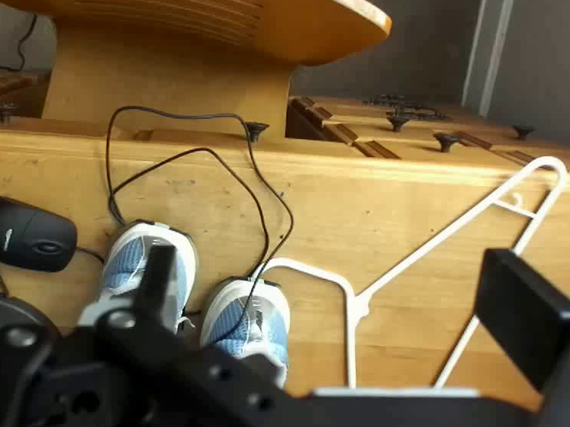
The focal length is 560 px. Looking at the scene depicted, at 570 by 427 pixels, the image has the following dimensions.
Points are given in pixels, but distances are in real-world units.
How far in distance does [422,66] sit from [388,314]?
84.4 centimetres

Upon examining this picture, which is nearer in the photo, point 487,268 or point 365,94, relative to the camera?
point 487,268

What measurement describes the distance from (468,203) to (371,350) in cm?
18.3

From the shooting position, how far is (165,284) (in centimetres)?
13.2

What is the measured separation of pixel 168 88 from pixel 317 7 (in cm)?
39.1

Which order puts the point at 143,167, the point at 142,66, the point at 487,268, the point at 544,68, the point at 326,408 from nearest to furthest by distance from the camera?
the point at 326,408, the point at 487,268, the point at 143,167, the point at 142,66, the point at 544,68

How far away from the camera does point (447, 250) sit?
58.5 cm

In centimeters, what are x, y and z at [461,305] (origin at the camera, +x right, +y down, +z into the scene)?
(18.1, 9.5, 60.8)

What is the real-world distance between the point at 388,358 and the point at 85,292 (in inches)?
12.85

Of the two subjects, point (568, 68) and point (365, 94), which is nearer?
point (568, 68)

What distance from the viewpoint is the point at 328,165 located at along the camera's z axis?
1.771 feet

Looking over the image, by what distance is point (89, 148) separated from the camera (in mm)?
499

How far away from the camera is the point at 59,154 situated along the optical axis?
1.628ft

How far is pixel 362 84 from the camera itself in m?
1.288

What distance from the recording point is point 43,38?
111.6 cm

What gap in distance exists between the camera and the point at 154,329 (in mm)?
112

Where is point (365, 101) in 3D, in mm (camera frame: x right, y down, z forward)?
(166, -238, 1208)
